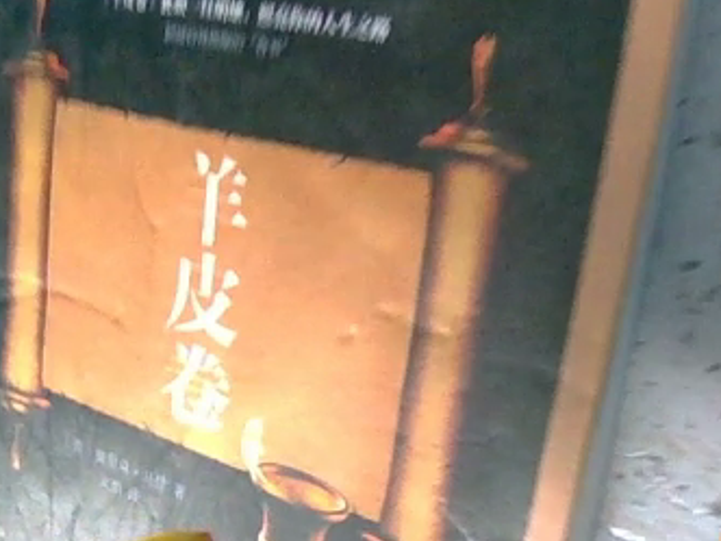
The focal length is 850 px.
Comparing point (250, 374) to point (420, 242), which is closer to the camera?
point (420, 242)

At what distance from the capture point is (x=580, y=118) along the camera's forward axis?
4.50 inches

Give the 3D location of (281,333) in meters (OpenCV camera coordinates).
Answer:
(-0.013, 0.011, 0.146)

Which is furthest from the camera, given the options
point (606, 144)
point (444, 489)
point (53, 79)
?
point (53, 79)

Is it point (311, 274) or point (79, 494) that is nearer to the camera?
point (311, 274)

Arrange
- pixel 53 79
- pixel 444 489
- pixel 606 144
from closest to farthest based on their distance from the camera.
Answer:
pixel 606 144 → pixel 444 489 → pixel 53 79

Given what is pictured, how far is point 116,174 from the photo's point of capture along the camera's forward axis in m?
0.161

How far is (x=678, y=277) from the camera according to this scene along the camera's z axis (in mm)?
129

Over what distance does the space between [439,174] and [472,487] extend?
48mm

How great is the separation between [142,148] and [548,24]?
0.078 m

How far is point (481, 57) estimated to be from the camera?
0.396 ft

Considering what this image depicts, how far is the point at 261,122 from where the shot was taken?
142 millimetres

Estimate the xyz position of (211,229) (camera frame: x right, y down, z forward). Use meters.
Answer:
(-0.025, -0.007, 0.151)

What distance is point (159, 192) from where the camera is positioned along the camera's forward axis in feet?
0.512

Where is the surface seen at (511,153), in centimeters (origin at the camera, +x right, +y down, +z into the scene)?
(2.2, -1.7, 12.0)

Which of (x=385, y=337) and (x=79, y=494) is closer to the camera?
(x=385, y=337)

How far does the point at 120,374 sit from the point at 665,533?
103 mm

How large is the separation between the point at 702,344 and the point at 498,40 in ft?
0.185

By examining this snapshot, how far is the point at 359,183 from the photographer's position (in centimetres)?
13.4

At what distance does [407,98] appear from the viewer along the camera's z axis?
128 mm

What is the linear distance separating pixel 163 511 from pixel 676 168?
0.369ft

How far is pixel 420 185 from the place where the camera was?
5.07 inches

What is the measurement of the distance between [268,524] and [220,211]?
0.056m
